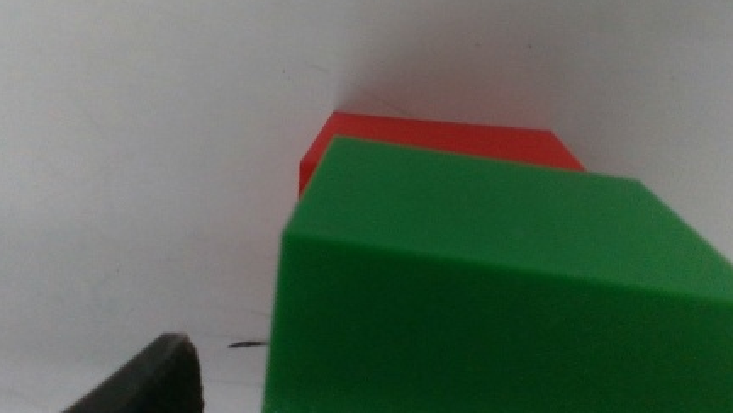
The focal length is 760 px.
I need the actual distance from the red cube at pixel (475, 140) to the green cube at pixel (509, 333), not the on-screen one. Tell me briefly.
roughly 8.8 centimetres
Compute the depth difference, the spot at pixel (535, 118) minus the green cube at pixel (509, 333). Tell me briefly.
About 9.1 centimetres.
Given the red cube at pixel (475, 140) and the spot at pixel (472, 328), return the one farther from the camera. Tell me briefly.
Looks like the red cube at pixel (475, 140).
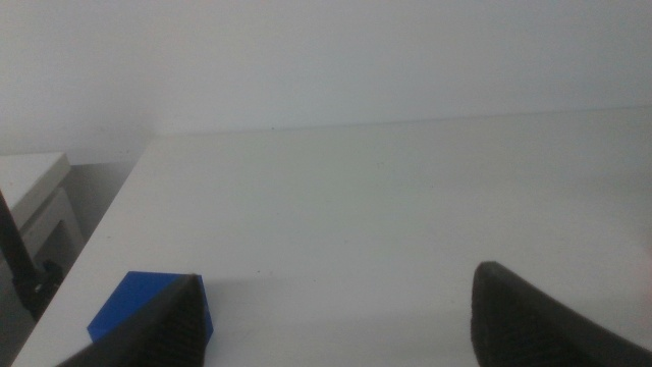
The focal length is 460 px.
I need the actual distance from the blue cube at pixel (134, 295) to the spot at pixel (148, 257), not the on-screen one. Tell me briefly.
roughly 12.5 centimetres
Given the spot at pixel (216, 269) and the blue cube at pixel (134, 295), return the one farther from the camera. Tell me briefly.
Looks like the spot at pixel (216, 269).
